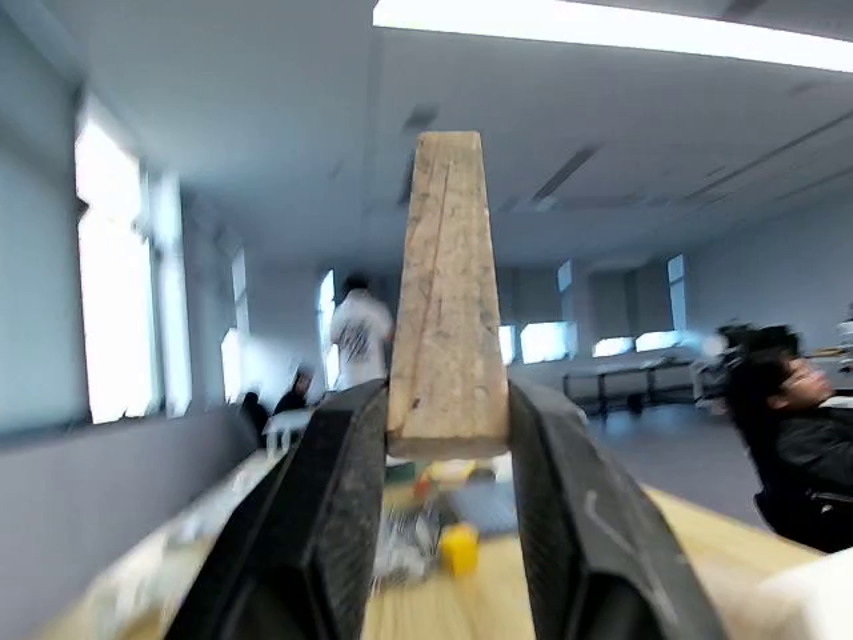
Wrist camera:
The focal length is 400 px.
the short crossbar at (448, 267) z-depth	12.0 centimeters
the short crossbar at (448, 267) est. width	2.8 centimeters
